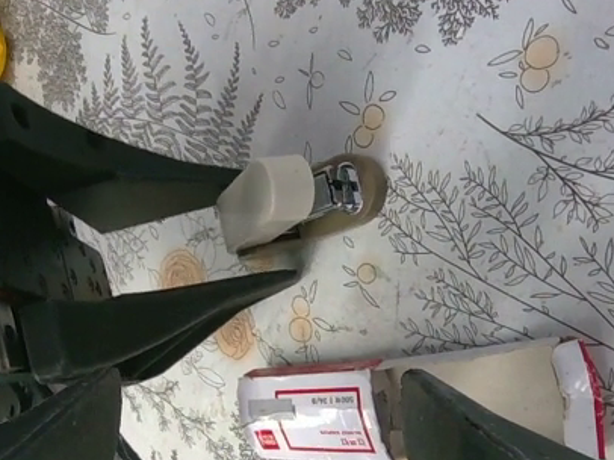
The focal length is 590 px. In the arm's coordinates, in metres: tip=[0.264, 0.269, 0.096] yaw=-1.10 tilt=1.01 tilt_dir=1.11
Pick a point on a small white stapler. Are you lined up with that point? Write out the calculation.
Small white stapler: pixel (288, 198)
Going straight down, the gripper lands at: (433, 336)
Error right in the image: about -0.034 m
Error up in the image: about 0.049 m
Image right, in the arm's axes = (cos(yaw), sin(yaw)) = (cos(-1.10), sin(-1.10)) = (0.454, -0.891)
Image up, in the arm's axes = (-sin(yaw), cos(yaw)) = (0.891, 0.454)
Move = error right * image right + error up * image up = -0.034 * (0.454, -0.891) + 0.049 * (0.891, 0.454) = (0.028, 0.053) m
Goal = tip + move = (0.264, 0.269) + (0.028, 0.053) = (0.292, 0.322) m
Length of the move = sqrt(0.028^2 + 0.053^2) = 0.060 m
Lined up (within 0.02 m)? 0.060 >= 0.02, so no
